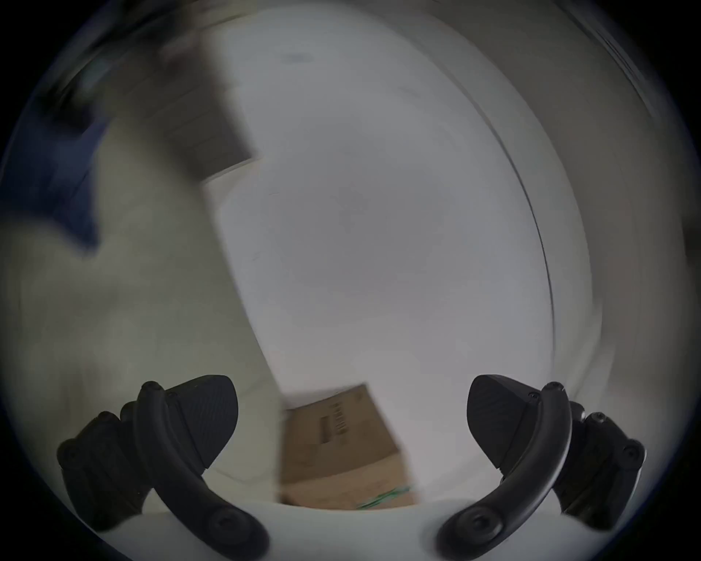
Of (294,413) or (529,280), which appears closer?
(294,413)

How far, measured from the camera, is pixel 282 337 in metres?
1.074

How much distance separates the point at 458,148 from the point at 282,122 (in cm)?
141.2

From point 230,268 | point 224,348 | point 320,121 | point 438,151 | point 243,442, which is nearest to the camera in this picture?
point 243,442

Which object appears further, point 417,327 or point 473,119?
point 473,119

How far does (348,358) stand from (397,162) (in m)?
1.302

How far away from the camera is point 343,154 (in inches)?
46.39

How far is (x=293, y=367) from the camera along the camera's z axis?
1.079m

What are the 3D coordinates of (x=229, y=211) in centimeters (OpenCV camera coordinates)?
(-69.9, -40.1, 102.8)

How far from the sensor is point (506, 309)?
54.75 inches

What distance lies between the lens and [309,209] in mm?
1127

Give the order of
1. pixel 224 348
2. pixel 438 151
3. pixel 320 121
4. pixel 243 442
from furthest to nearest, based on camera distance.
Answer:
pixel 438 151, pixel 320 121, pixel 224 348, pixel 243 442

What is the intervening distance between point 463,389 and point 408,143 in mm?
1881

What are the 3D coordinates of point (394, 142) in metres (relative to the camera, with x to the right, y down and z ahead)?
(0.313, -0.990, 1.255)

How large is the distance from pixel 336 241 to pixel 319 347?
1.987ft

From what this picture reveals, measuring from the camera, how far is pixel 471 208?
4.456 ft

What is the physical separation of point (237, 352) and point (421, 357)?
106.0 centimetres

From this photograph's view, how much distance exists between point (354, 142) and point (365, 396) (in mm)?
1589

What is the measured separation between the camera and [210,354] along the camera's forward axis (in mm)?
535

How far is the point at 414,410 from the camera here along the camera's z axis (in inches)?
47.53

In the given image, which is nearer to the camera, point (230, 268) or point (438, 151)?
point (230, 268)

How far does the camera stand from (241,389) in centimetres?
66.6

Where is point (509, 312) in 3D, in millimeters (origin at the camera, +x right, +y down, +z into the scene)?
(1328, 263, 1397)
